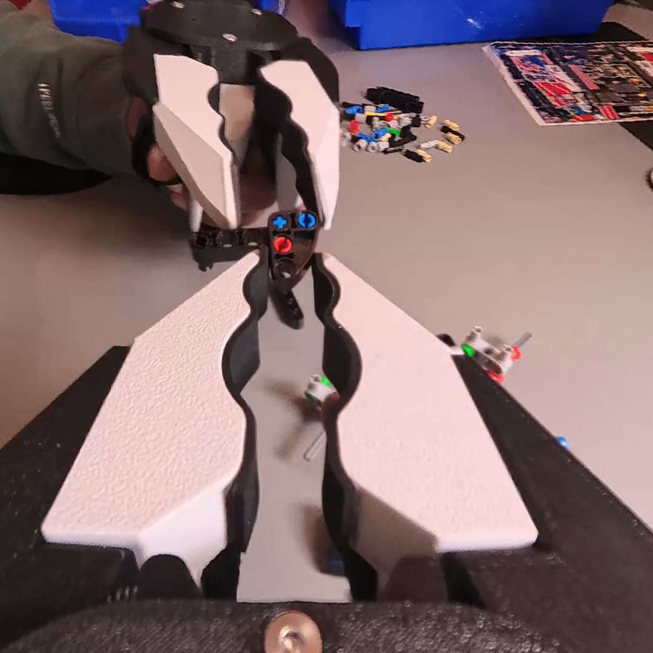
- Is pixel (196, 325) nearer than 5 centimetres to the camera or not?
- No
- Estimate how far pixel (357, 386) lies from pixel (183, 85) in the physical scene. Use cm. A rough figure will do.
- About 16 centimetres
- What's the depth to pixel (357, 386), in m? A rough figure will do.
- About 0.09 metres
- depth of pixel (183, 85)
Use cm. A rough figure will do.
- About 19 centimetres
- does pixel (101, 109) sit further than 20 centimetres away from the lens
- Yes
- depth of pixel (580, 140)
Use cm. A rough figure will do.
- About 40 centimetres
